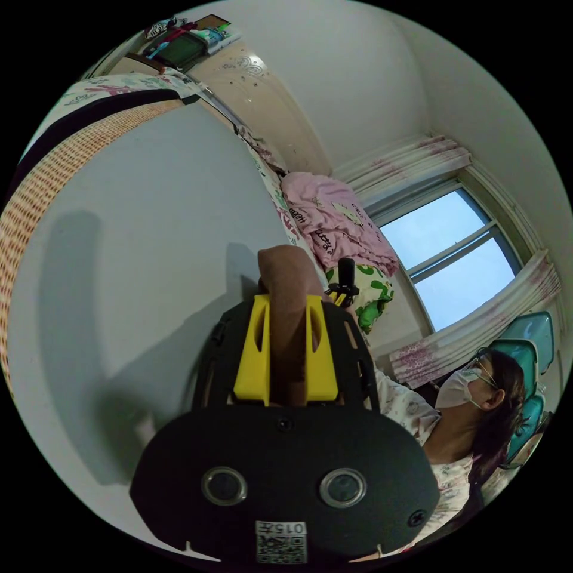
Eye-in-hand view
point <325, 266> depth estimate: 4 feet
measured depth of point <302, 152>: 7 feet
point <386, 268> range from camera: 4 feet
point <285, 172> z-depth: 5 feet
